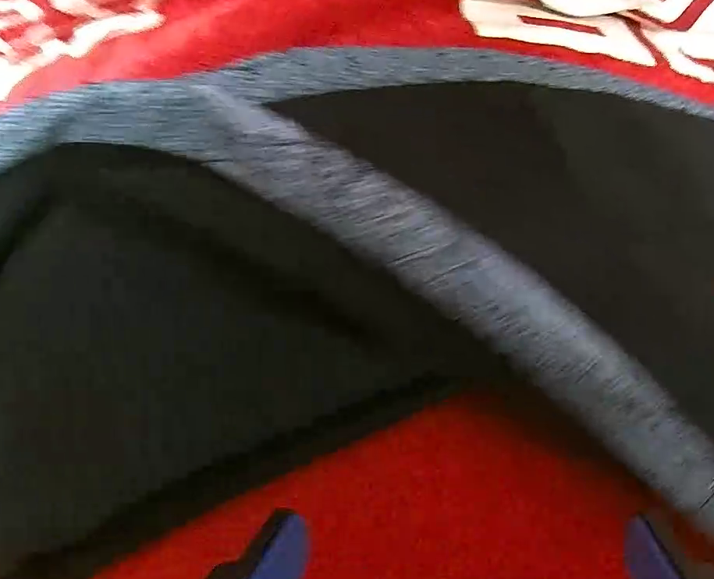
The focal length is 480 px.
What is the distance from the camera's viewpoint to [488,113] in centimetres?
22.2

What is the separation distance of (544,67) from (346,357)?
0.204 metres

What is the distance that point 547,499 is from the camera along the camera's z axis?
173 mm

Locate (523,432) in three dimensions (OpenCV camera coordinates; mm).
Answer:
(67, 58, 180)

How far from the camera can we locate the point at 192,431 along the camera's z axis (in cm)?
15.9

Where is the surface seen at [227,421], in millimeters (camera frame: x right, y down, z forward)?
(-47, 44, 161)

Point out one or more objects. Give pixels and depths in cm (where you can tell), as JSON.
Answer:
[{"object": "long grey folded band", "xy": [540, 330]}, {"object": "dark pants", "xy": [165, 337], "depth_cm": 16.8}, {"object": "red cover", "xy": [446, 493], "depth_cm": 16.9}]

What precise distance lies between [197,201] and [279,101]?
2.57 inches

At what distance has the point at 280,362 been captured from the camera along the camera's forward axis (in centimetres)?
16.9

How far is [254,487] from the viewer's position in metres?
0.157

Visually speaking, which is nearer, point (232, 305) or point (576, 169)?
point (232, 305)

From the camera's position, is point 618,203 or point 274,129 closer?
point 274,129

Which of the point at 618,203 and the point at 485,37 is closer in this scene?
the point at 618,203

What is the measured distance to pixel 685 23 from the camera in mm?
283

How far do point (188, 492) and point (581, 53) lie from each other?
33.6 cm

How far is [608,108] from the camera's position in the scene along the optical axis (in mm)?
245

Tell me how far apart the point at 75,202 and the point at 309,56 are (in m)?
0.124

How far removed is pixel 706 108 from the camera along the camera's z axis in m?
0.281
